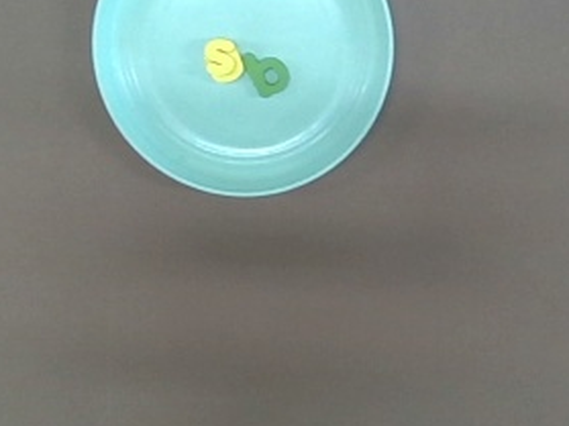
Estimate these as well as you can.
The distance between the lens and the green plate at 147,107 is 0.545 m.
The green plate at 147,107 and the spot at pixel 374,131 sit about 0.159 m from each other.
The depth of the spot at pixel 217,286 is 0.594 m.
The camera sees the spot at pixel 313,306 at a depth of 0.598 m.
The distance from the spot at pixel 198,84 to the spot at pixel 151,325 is 0.189 m.
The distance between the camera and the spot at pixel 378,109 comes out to 0.526 m.
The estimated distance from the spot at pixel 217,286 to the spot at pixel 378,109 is 0.181 m.
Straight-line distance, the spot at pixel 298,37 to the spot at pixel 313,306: 0.201 m.
